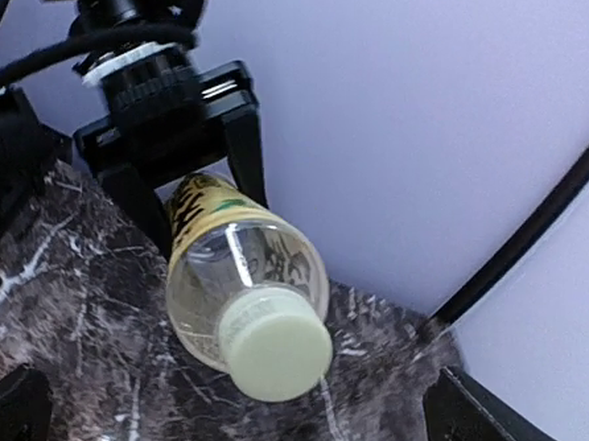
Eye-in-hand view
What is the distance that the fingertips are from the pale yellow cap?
2.2 centimetres
